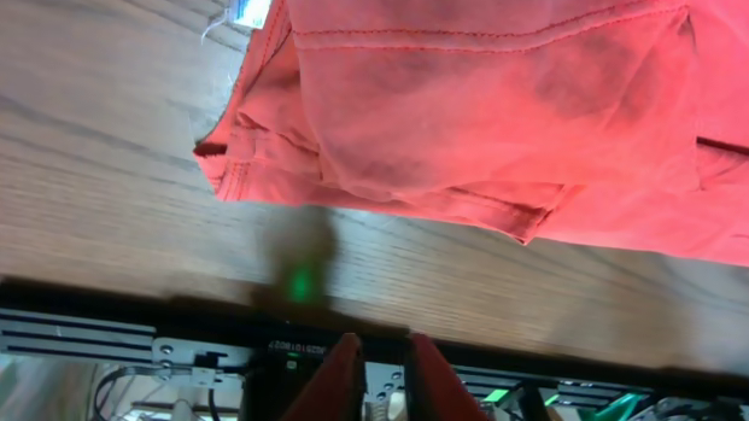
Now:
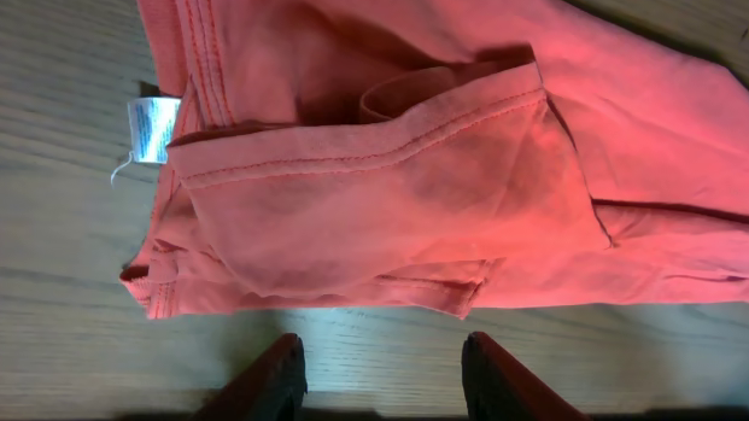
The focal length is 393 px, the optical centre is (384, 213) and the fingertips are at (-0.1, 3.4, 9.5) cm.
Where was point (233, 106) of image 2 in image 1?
out of view
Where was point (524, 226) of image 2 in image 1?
[622, 151]
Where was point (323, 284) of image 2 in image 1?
[406, 183]
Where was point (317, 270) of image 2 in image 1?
[403, 167]
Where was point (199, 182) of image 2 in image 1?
[315, 42]
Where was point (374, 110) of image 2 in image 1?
out of view
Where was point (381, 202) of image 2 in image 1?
[497, 94]
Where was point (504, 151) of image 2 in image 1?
[627, 61]
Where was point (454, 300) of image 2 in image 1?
[522, 224]
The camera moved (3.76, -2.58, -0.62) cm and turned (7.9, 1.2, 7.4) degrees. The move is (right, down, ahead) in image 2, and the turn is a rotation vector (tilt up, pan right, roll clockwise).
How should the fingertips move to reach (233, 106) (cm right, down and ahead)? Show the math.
In image 1: out of view, so can't triangulate
Depth by eye ~ 17.3 cm
Right of the camera = (x - centre x) * depth / focal length = (233 - 384) * 17.3 / 393 = -6.6 cm
Down from the camera = (y - centre y) * depth / focal length = (106 - 213) * 17.3 / 393 = -4.7 cm
From the fingertips = (right, down, depth) - fingertips = (-6.6, -4.7, 17.3) - (-0.1, 3.4, 9.5) = (-6.5, -8.1, 7.8) cm
Between the fingers? no
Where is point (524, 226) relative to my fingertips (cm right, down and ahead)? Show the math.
In image 1: (622, 151)
Lens distortion: small
With the camera's turn undone = (622, 151) rotated by (-7.9, -1.2, -7.4) degrees = (601, 177)
Shift in x = 601 - 524 = 77 px
Pixels from centre = 601 - 384 = 217 px
Depth = (focal length * move right - pixels from centre * move ahead) / shift = (393 * 3.76 - 217 * (-0.62)) / 77 = (1477.68 - (-134.54)) / 77 = 1612.22 / 77 = 20.9 cm
Right of the camera = (x - centre x) * depth / focal length = (524 - 384) * 20.9 / 393 = 7.4 cm
Down from the camera = (y - centre y) * depth / focal length = (226 - 213) * 20.9 / 393 = 0.7 cm
From the fingertips = (right, down, depth) - fingertips = (7.4, 0.7, 20.9) - (-0.1, 3.4, 9.5) = (7.5, -2.7, 11.4) cm
Between the fingers? no
